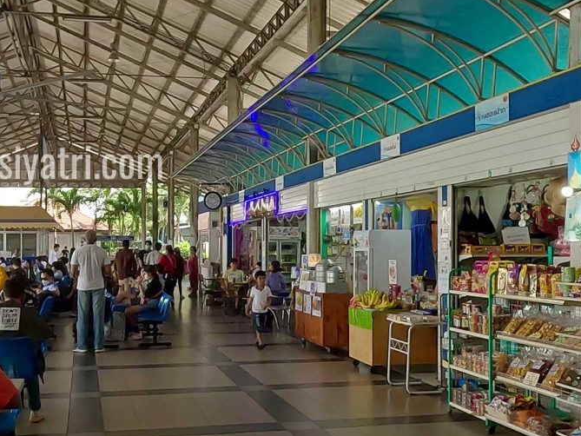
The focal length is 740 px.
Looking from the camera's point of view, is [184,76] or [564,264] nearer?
[564,264]

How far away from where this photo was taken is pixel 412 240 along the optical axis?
893cm

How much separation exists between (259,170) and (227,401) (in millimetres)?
10254

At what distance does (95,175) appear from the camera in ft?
114

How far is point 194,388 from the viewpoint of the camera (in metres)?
6.88

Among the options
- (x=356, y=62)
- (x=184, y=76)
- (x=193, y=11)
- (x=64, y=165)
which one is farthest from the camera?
(x=64, y=165)

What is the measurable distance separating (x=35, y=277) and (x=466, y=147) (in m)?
10.9

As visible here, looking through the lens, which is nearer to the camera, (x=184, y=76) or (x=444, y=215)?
(x=444, y=215)

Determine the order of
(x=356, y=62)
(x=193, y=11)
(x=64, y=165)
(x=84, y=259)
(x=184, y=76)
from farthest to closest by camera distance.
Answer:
(x=64, y=165) > (x=184, y=76) > (x=193, y=11) > (x=84, y=259) > (x=356, y=62)

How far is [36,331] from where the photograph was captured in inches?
232

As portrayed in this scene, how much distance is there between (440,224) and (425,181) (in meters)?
0.55

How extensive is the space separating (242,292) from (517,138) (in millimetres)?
8605

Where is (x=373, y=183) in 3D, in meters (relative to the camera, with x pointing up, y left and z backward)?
(0.42, -1.01, -9.27)

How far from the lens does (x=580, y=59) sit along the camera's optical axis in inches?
231

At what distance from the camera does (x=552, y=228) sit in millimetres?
7289

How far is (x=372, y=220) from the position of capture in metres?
9.62

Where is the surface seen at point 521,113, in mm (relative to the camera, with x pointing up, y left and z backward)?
(837, -1837, -6167)

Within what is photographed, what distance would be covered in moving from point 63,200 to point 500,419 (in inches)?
1163

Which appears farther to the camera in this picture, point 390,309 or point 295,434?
point 390,309

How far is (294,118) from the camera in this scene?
10.6 meters

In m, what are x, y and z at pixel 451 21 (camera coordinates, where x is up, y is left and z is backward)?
(1.62, -1.31, -6.29)

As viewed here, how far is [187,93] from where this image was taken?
19.8 meters

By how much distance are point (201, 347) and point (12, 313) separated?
398 cm
